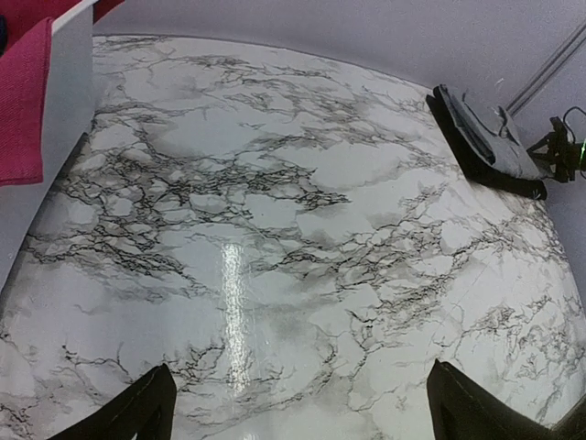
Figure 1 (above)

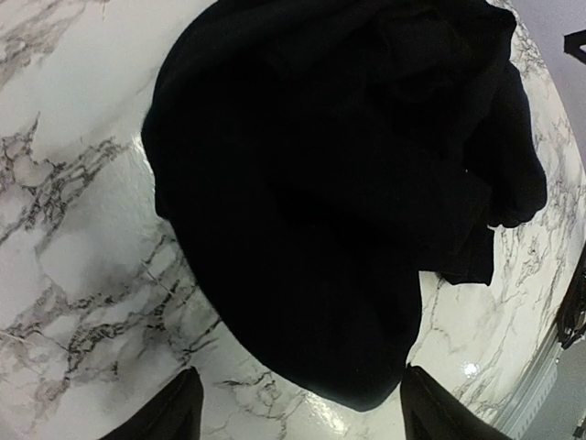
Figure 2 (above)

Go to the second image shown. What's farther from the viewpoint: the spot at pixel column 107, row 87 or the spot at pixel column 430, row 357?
the spot at pixel column 430, row 357
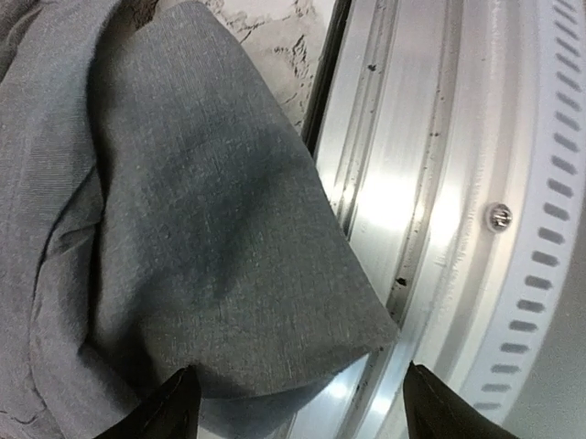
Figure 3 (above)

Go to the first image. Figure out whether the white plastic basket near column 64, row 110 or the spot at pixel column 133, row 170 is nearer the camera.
the white plastic basket near column 64, row 110
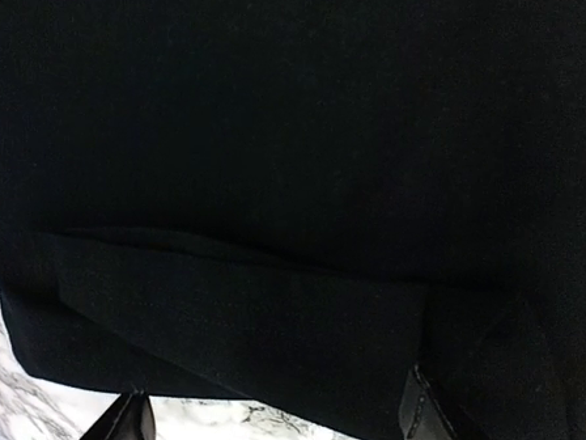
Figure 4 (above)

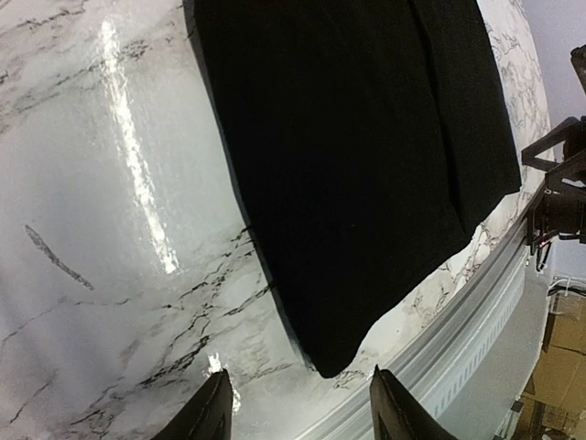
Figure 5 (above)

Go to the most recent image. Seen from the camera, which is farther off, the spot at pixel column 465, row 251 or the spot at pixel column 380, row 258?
the spot at pixel column 465, row 251
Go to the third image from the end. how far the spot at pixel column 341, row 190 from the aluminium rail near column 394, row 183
1.9 cm
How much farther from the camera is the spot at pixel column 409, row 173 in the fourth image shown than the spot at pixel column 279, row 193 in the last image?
2.2 cm
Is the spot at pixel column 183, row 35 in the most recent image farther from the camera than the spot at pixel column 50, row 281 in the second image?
no
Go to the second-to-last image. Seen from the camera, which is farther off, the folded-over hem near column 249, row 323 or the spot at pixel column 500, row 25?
the folded-over hem near column 249, row 323
